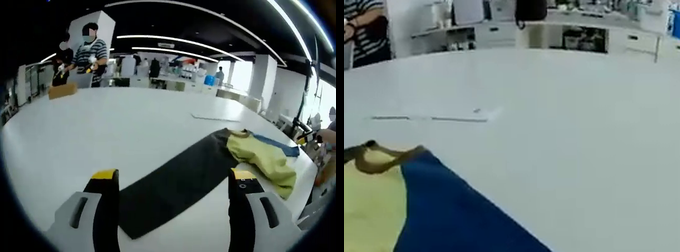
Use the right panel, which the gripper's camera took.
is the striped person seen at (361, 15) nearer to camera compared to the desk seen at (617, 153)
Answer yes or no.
No
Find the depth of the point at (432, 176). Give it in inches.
About 12.4 inches
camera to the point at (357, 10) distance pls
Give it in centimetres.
About 132.8 centimetres
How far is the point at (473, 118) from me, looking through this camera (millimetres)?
About 465 millimetres
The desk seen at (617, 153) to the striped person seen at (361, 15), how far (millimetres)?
About 1637 millimetres
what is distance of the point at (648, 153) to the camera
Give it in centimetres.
About 33.5 centimetres
